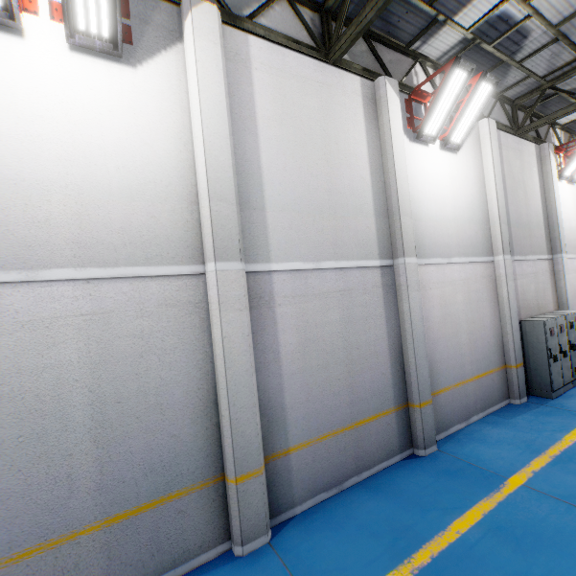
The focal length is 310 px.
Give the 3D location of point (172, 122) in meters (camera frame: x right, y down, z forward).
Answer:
(-1.65, -2.38, 4.50)

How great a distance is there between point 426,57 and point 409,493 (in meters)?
9.70

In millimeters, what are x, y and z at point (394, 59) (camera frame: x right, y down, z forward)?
(2472, -5285, 7159)

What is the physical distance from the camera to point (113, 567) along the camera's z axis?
3.69 metres

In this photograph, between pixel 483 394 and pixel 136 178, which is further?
pixel 483 394

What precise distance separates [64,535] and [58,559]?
245 mm

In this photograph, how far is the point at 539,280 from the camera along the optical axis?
985cm

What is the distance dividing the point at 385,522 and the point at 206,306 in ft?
13.9

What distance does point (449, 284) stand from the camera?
7.44 metres

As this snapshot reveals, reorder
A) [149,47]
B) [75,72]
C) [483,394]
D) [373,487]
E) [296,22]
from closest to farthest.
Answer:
1. [75,72]
2. [149,47]
3. [373,487]
4. [296,22]
5. [483,394]

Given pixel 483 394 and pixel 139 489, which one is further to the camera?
pixel 483 394

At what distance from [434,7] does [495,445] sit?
30.2 feet

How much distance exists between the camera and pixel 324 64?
6.02 meters

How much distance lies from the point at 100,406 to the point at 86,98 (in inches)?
153

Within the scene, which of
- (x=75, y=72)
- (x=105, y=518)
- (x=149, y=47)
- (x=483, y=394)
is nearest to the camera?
(x=105, y=518)

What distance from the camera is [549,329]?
8492mm

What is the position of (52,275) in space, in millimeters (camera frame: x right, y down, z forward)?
(-2761, -143, 3657)

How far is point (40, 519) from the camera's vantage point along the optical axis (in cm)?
341

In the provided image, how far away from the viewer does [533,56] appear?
7.88 meters

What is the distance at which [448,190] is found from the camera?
773 centimetres

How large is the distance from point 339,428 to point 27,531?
4.34 m

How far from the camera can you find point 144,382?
4026mm

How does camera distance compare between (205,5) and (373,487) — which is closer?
(205,5)
